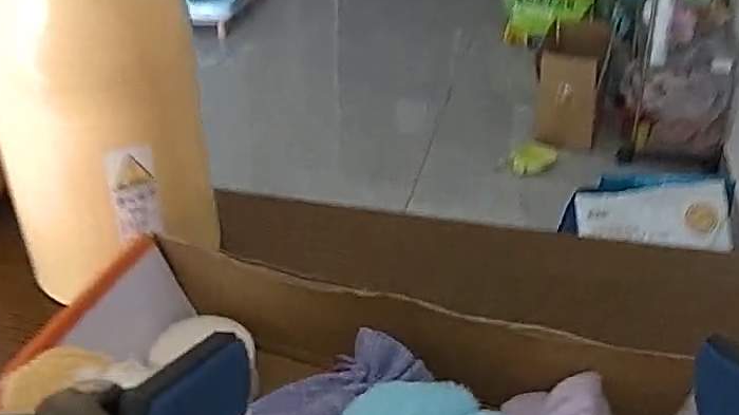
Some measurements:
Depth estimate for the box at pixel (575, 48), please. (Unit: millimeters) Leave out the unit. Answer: 2194
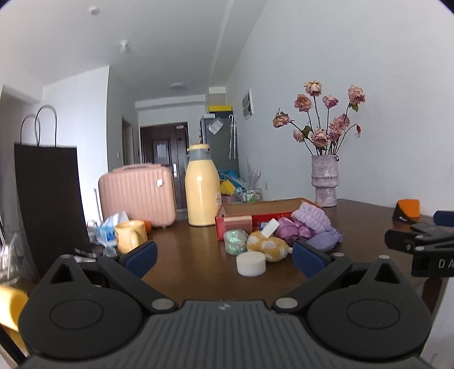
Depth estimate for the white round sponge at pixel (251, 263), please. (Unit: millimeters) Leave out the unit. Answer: 392
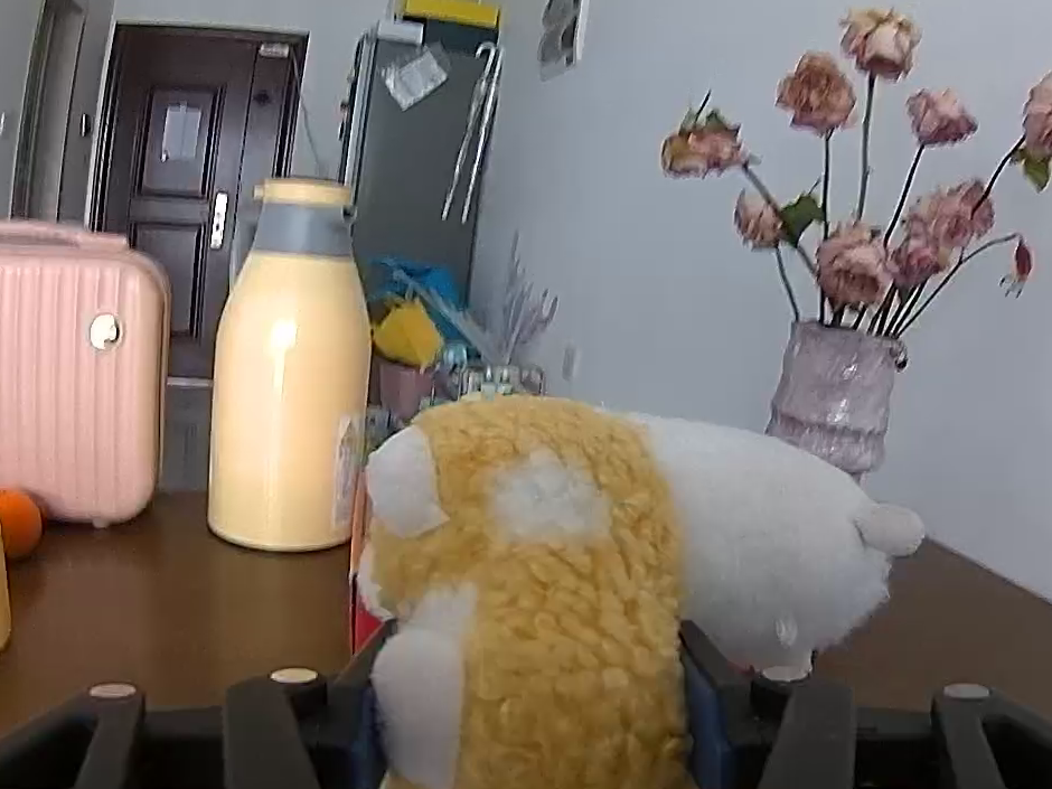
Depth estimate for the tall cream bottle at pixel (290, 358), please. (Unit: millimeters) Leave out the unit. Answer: 668
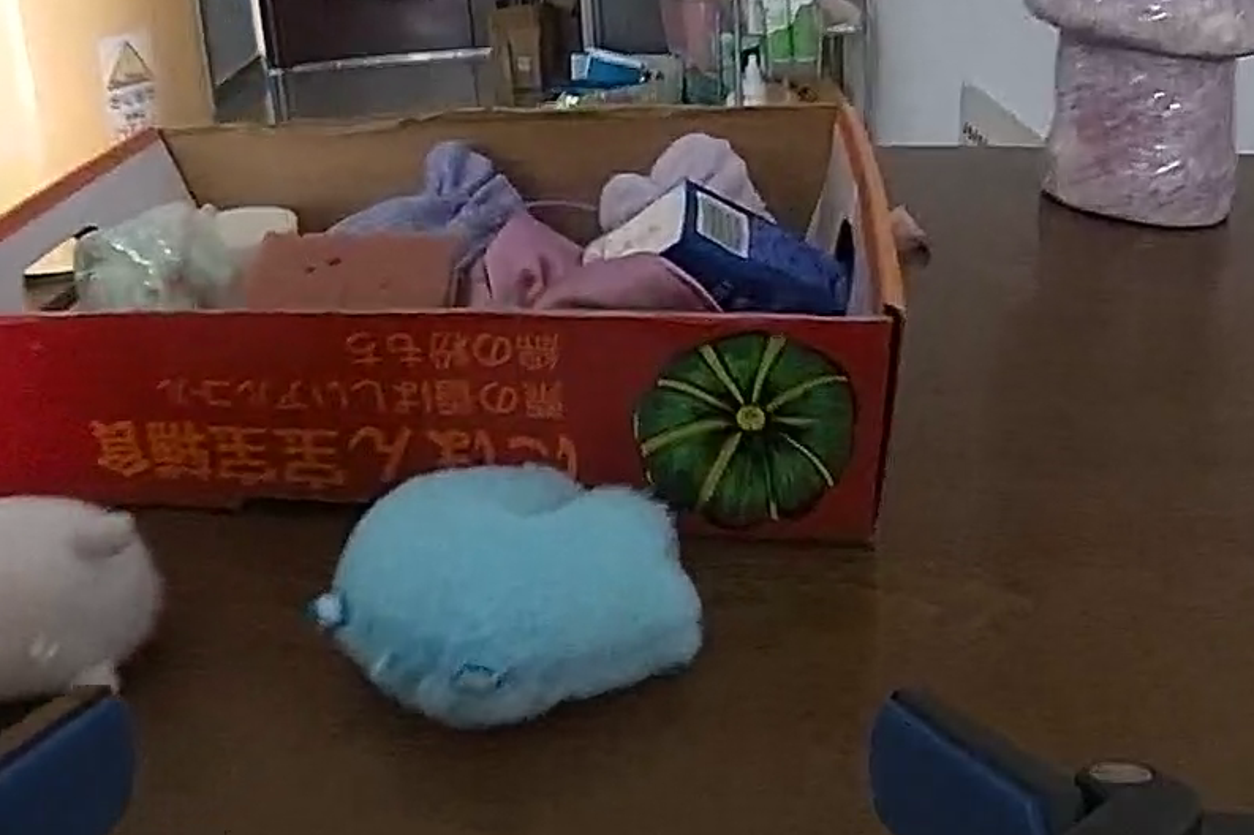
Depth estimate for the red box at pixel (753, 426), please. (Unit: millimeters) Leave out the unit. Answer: 308
